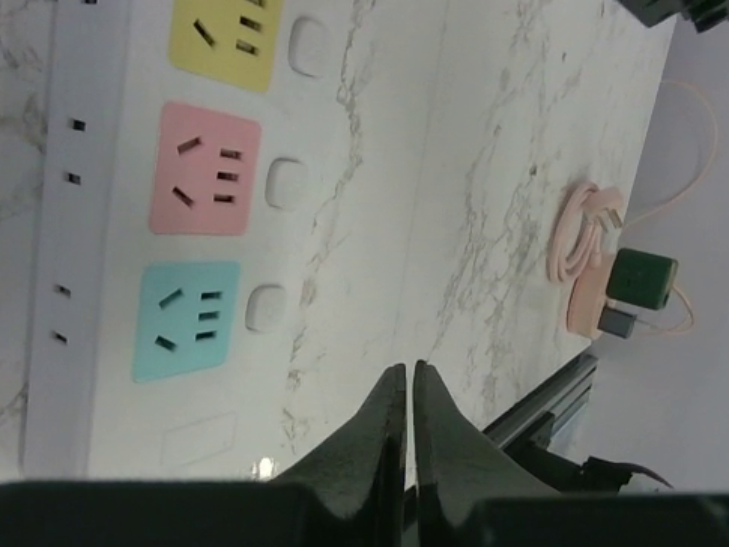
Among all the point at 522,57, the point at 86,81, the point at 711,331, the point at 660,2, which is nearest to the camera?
the point at 660,2

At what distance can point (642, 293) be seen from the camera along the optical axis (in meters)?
0.60

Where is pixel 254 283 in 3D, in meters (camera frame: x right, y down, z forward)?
(-0.035, 0.003, 0.192)

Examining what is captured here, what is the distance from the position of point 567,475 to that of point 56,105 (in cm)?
54.8

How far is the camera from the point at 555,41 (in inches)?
16.00

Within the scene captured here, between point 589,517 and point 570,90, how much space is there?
47.5 cm

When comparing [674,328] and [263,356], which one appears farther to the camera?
[674,328]

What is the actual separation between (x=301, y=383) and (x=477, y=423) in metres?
0.26

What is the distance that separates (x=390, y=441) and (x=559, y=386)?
0.67m

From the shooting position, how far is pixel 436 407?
107 mm

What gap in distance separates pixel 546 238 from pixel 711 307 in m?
0.39

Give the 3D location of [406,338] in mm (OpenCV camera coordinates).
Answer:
(25, 39, 349)

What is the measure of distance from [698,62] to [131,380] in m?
0.79

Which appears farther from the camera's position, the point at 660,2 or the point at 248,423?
the point at 248,423

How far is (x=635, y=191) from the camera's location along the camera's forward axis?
777mm

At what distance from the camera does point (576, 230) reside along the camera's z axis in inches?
22.47

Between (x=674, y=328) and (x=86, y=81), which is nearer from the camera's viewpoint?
(x=86, y=81)

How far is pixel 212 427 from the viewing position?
194 millimetres

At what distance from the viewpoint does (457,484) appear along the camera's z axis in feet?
0.24

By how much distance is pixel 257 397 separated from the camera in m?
0.21

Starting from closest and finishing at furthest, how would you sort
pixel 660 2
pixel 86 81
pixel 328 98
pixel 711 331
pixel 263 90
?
pixel 660 2 < pixel 86 81 < pixel 263 90 < pixel 328 98 < pixel 711 331

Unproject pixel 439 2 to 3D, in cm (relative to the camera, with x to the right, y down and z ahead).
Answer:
(3.6, -13.0, 28.5)

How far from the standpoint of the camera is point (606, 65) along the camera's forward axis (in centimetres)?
51.0
